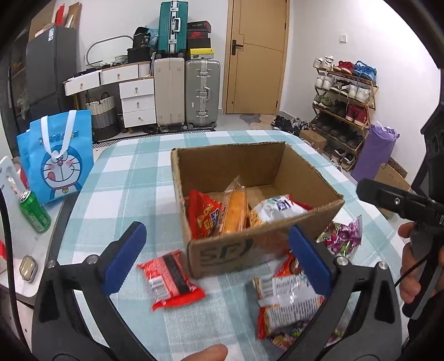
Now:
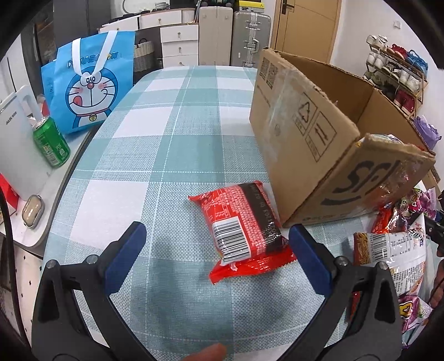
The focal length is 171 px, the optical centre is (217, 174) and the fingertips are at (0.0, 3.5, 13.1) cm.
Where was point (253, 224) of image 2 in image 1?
[170, 279]
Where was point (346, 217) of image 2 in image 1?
[252, 265]
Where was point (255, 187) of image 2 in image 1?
[171, 257]
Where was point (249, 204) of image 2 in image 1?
[167, 268]
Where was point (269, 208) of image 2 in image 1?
[179, 269]
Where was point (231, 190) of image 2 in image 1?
[157, 260]
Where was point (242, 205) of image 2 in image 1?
[164, 269]
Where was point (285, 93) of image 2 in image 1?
[177, 195]
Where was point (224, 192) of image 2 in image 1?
[153, 262]
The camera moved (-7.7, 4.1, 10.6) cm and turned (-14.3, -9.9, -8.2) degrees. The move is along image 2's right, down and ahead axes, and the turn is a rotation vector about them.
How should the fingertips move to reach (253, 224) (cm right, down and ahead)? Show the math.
In image 1: (170, 279)
Lens distortion: too large to triangulate
Estimated depth ≈ 13.1 cm
Right of the camera ≈ 2.9 cm
Down from the camera ≈ 3.9 cm
Offset = (right, down, depth) - fingertips = (2.9, 3.9, 13.1) - (0.0, 3.5, 13.1) = (2.9, 0.4, 0.0) cm
If I closed now, would that point be between the fingertips? maybe
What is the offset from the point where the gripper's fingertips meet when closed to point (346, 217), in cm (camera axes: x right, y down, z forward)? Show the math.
In image 1: (252, 265)
Lens distortion: too large to triangulate
Estimated depth ≈ 15.8 cm
Right of the camera ≈ 15.6 cm
Down from the camera ≈ 5.2 cm
Offset = (right, down, depth) - fingertips = (15.6, 5.2, 15.8) - (0.0, 3.5, 13.1) = (15.6, 1.7, 2.7) cm
If I closed now, would that point be between the fingertips? no
